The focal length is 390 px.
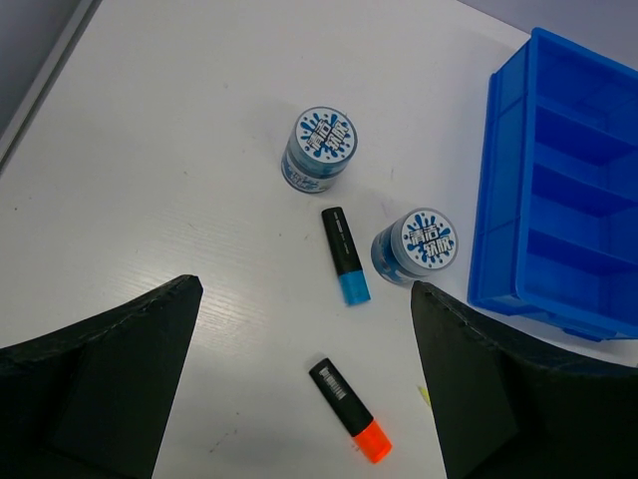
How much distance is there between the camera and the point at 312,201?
42.8 cm

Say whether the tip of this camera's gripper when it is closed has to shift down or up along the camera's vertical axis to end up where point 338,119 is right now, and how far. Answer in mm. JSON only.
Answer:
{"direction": "up", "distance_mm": 137}

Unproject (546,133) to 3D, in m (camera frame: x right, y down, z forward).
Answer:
(0.301, -0.145, 0.512)

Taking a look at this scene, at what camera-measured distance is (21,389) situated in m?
0.06

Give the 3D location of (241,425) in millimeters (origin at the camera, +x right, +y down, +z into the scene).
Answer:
(-70, 166, 354)

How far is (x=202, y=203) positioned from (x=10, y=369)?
0.35m

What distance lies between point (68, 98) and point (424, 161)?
1.295 ft

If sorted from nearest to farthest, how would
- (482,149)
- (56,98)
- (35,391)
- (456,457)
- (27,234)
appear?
(35,391)
(456,457)
(27,234)
(56,98)
(482,149)

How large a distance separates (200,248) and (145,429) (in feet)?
0.95

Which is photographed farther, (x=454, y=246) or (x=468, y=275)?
(x=468, y=275)

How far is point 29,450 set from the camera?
6.7cm

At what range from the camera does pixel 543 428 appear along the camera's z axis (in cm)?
6.2

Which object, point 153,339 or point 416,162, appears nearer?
point 153,339

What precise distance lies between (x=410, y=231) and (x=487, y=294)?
12.3cm

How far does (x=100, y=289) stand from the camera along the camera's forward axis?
1.157 feet

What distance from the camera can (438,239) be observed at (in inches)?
14.82

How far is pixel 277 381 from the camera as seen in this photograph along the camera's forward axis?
0.37 m

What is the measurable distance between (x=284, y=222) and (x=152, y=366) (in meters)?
0.31

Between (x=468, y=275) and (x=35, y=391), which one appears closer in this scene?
(x=35, y=391)

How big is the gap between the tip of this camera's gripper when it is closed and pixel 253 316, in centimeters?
24.5

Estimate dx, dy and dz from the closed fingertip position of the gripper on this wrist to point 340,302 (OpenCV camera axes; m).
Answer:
(0.028, 0.045, 0.257)

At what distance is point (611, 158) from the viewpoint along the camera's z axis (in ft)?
1.73

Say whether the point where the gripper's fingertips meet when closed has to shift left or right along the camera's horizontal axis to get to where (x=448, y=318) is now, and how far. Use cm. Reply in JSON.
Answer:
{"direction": "right", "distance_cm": 4.1}

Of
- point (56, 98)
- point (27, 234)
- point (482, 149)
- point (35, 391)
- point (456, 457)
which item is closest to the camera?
point (35, 391)

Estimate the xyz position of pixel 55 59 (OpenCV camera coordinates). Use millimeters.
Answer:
(-275, -191, 403)

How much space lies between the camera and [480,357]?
8.5cm
